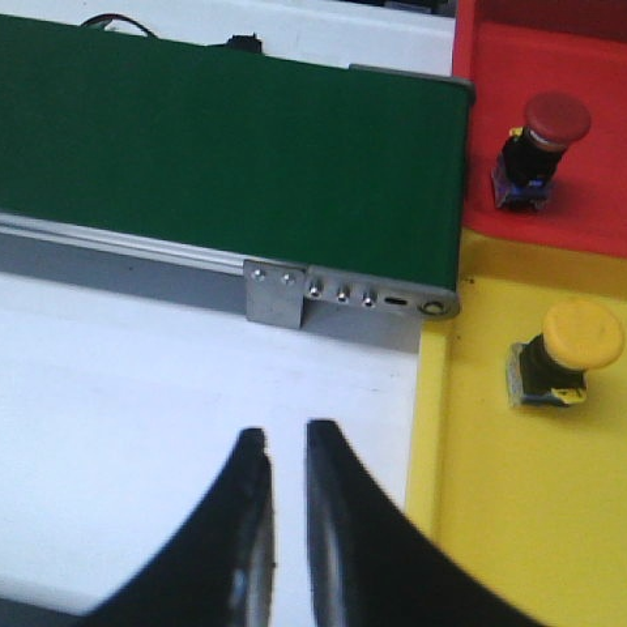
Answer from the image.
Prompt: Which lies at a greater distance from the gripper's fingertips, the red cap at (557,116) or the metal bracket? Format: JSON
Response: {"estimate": "red cap"}

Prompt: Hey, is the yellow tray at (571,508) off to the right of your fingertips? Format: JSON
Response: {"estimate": true}

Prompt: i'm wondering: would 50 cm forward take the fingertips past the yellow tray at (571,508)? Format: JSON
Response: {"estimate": true}

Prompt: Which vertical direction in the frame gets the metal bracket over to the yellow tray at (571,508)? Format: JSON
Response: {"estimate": "down"}

